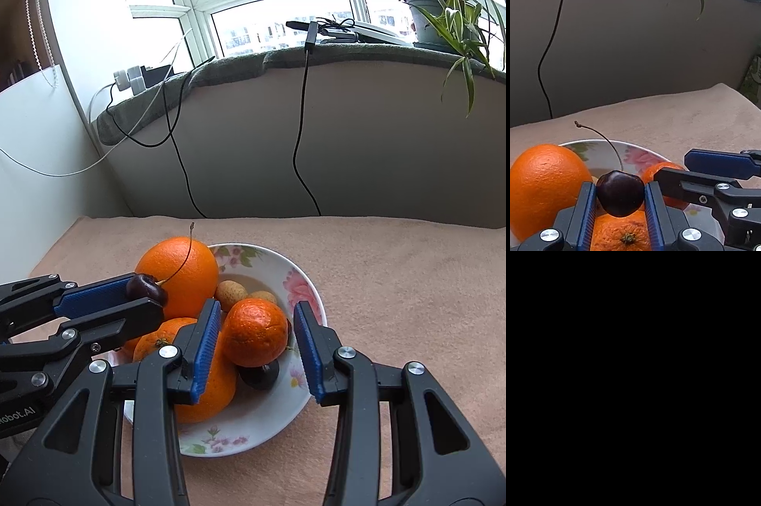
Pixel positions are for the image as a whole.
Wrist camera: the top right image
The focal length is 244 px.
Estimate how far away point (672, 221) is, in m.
0.089
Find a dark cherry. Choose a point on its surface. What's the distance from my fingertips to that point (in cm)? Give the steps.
Where the fingertips would meet: at (619, 189), depth ≈ 13.1 cm
Dark cherry: at (620, 194), depth ≈ 11.5 cm
Ahead = object depth − fingertip depth = 11.5 − 13.1 = -1.6 cm
Right of the fingertips ≈ 0.1 cm
Down from the fingertips ≈ -0.2 cm
Distance = √(ahead² + right² + down²) = √((-1.6)² + 0.1² + (-0.2)²) = 1.6 cm
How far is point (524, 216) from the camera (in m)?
0.128
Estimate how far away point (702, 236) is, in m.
0.076
